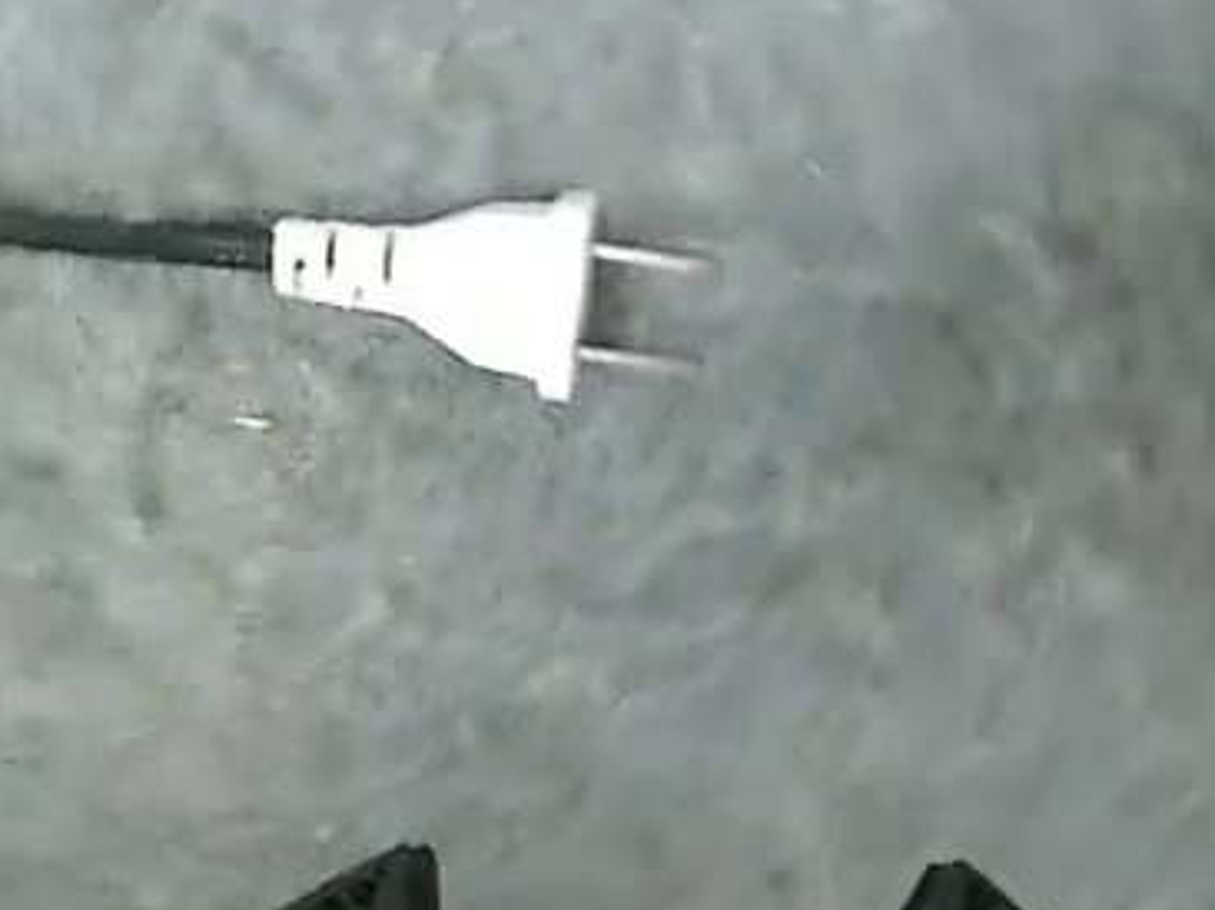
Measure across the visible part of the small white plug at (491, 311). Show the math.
Actual size ~ 2.0 cm
Edges: (481, 208), (497, 370)
Apparent size = sqrt((497 - 481)**2 + (370 - 208)**2) = 163 px
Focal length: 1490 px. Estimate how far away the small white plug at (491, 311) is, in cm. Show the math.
Distance = focal length * actual size / apparent size = 1490 * 2.0 / 163 = 18.3 cm
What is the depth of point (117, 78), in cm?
18.0
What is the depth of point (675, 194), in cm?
18.4
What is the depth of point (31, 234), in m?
0.187
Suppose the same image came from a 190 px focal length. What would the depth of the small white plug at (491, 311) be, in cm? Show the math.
Distance = focal length * actual size / apparent size = 190 * 2.0 / 163 = 2.3 cm
